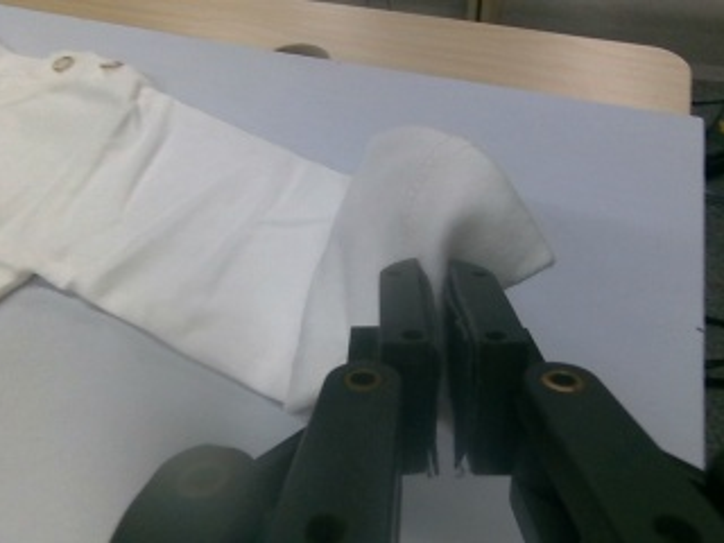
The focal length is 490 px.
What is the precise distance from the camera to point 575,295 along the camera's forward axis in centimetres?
18.4

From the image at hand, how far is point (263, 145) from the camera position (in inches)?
9.85

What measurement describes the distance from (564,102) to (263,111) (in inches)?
6.35

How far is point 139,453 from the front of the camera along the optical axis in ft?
0.55

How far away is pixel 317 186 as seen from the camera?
23.0 centimetres

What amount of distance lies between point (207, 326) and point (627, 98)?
10.46 inches

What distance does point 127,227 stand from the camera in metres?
0.23

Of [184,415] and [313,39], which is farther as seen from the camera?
[313,39]

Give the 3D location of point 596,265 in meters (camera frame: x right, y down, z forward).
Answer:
(0.094, -0.002, 0.192)

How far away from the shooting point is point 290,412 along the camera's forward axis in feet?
0.55

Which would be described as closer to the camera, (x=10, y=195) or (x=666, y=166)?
(x=666, y=166)

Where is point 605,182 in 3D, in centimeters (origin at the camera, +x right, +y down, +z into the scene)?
(11.1, -4.1, 21.8)

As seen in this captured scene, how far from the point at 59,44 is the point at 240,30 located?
119 mm

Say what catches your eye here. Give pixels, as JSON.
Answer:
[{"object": "sleeve cuff", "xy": [442, 213]}]

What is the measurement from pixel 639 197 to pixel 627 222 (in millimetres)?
17

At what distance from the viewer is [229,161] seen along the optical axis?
0.808ft

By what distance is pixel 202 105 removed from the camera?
0.914 feet

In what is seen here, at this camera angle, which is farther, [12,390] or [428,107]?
[428,107]
